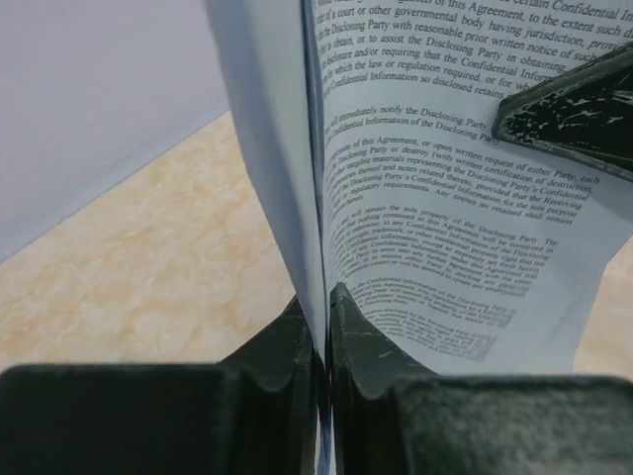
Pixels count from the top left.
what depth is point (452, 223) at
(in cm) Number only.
17.9
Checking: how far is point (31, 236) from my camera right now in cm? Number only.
43.1
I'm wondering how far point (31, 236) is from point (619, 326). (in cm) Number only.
55.1
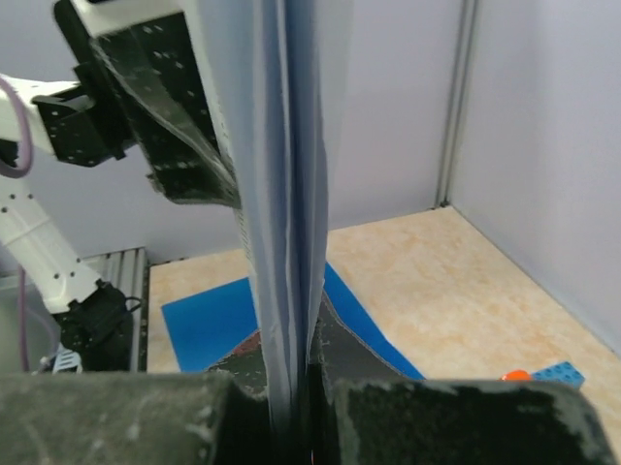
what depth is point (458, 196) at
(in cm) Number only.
101.7
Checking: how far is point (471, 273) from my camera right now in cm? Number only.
81.5
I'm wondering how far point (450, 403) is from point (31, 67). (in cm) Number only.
85.0
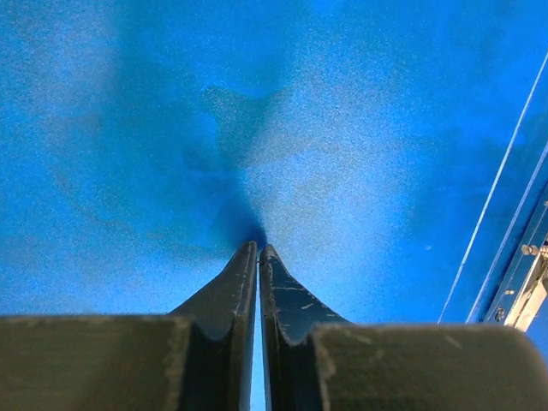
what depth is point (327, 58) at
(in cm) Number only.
12.7
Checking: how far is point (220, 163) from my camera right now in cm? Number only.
13.5
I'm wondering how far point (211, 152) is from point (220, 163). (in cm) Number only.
0.5
